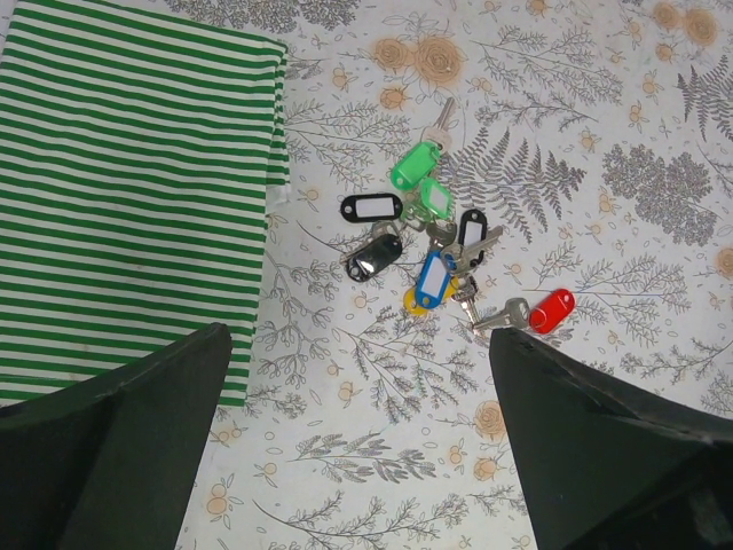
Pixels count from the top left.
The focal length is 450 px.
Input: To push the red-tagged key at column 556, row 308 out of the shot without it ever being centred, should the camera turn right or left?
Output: left
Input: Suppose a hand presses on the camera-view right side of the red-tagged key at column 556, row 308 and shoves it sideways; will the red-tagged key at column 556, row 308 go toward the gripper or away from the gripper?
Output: toward the gripper
